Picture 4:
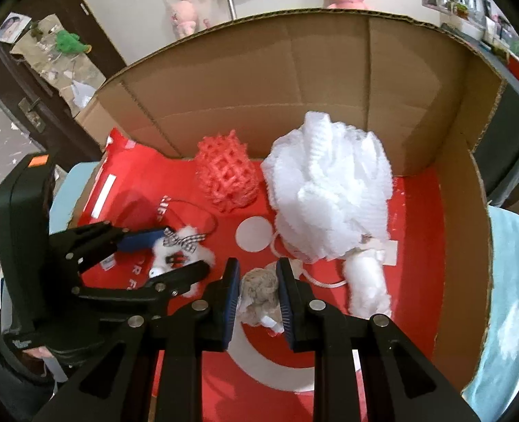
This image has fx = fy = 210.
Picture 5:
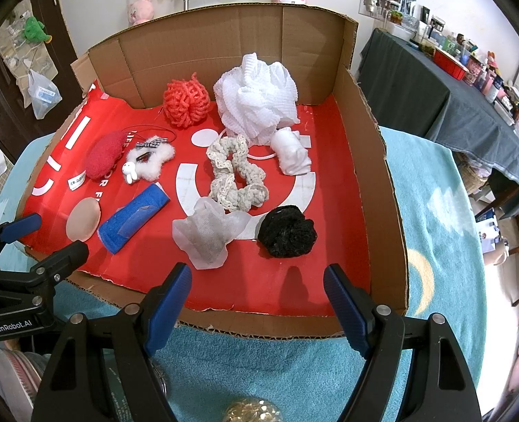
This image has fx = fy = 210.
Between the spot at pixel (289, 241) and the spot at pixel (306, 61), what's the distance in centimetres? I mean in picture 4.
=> 12.3 centimetres
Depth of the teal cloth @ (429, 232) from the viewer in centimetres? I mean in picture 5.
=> 17.3 centimetres
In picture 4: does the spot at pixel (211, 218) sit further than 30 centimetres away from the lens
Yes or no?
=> no
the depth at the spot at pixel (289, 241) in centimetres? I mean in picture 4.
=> 15.0 centimetres
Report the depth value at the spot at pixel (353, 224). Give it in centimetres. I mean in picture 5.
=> 15.5 centimetres
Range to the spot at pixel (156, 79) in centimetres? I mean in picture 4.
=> 14.2 centimetres
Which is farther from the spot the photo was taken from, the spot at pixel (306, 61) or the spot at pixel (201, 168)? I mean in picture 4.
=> the spot at pixel (201, 168)
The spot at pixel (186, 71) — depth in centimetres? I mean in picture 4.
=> 13.2 centimetres
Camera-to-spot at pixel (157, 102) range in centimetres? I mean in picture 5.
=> 26.5 centimetres
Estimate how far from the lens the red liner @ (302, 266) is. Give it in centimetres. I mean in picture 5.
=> 15.9 centimetres
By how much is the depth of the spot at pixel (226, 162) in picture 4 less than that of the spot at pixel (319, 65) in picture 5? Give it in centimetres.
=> 5.0 centimetres
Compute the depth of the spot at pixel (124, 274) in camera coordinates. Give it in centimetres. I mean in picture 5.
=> 15.0 centimetres
